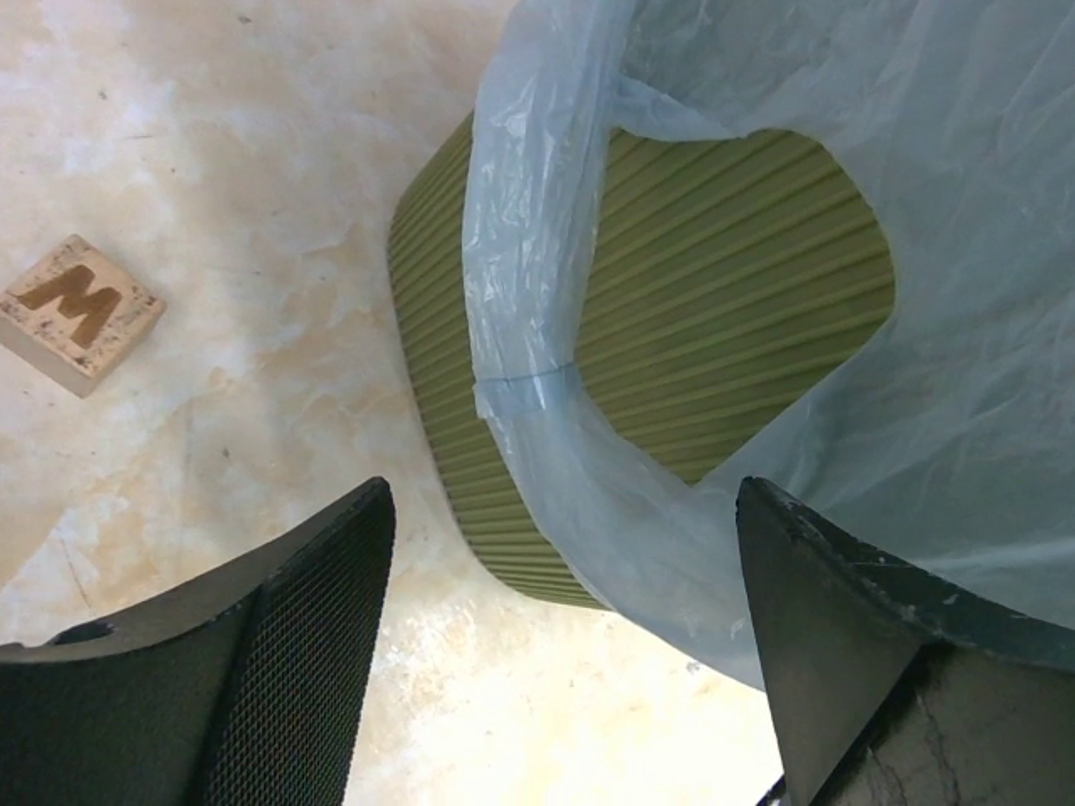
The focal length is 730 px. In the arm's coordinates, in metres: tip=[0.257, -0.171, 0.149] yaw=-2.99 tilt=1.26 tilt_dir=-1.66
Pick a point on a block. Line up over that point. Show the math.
Block: pixel (76, 311)
Where the gripper would land: (337, 552)
Offset right in the image ≈ -0.090 m
Offset up in the image ≈ 0.055 m
Image right, in the arm's axes = (cos(yaw), sin(yaw)) = (cos(-2.99), sin(-2.99)) = (-0.989, -0.151)
Image up, in the arm's axes = (-sin(yaw), cos(yaw)) = (0.151, -0.989)
Move = offset right × image right + offset up × image up = -0.090 × (-0.989, -0.151) + 0.055 × (0.151, -0.989) = (0.097, -0.041) m
New position = tip + move = (0.257, -0.171) + (0.097, -0.041) = (0.354, -0.212) m
Distance to move = √(0.097² + (-0.041)²) = 0.105 m
Lined up to begin with (within 0.02 m)? 0.105 ≥ 0.02, so no
